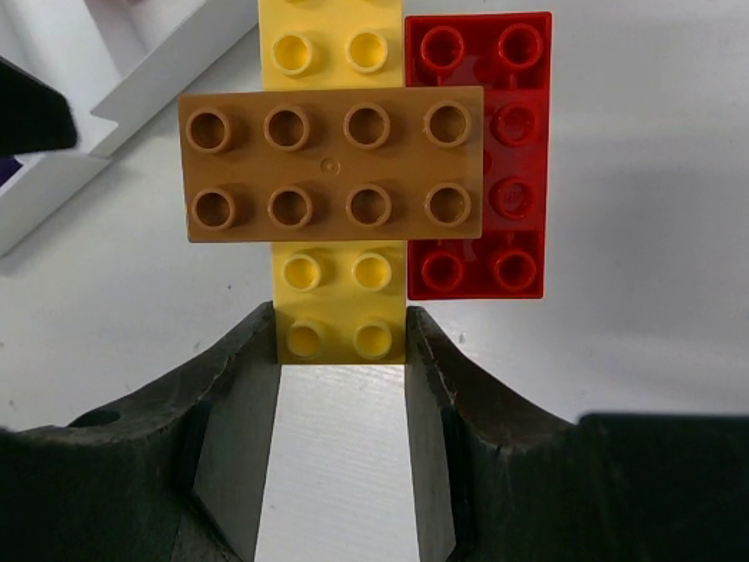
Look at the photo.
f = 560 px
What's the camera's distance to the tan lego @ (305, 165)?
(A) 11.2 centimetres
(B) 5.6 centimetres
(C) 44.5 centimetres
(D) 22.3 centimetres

(A) 11.2 centimetres

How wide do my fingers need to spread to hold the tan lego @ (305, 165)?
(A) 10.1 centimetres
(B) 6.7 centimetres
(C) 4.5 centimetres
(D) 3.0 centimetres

(D) 3.0 centimetres

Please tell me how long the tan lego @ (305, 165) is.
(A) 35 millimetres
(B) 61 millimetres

(B) 61 millimetres

